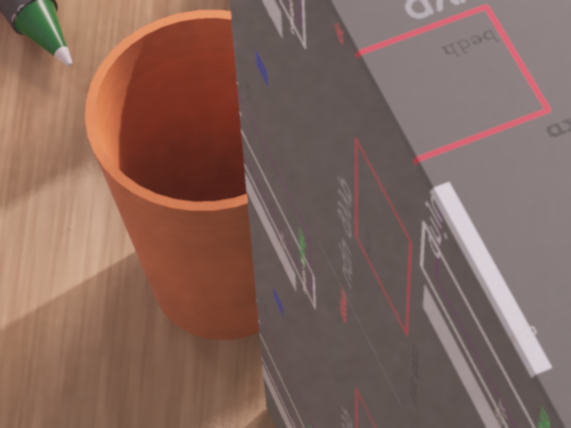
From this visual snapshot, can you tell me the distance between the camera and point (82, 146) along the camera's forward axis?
71.7 centimetres

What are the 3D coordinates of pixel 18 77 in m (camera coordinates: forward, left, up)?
(0.734, 0.098, 0.050)

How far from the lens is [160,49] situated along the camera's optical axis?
24.53 inches

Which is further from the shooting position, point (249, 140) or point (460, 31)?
point (249, 140)

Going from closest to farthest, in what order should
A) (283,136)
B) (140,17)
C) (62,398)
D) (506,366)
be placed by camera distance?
(506,366) < (283,136) < (62,398) < (140,17)

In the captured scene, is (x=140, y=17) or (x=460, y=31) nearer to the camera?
(x=460, y=31)

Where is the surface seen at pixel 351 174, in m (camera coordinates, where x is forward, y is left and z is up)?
(0.415, -0.014, 0.008)

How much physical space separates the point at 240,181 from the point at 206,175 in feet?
0.039

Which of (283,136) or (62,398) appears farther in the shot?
(62,398)

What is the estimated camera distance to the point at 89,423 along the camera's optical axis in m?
0.660

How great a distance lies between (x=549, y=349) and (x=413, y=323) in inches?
2.79

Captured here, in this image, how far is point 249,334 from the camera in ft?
2.211

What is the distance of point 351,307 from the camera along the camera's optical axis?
0.464 meters

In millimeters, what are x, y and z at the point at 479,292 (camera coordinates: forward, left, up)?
(351, -34, -14)

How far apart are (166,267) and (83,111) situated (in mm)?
116

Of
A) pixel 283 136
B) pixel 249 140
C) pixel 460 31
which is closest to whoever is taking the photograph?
pixel 460 31

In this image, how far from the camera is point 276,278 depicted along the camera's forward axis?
0.550m

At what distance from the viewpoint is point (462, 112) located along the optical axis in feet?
1.203

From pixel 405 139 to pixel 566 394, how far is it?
5.8cm

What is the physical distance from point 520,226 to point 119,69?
0.923 ft

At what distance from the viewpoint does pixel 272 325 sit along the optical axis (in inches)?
23.06

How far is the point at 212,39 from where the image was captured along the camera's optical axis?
62.5 centimetres

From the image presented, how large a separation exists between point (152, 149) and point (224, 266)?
2.22 inches
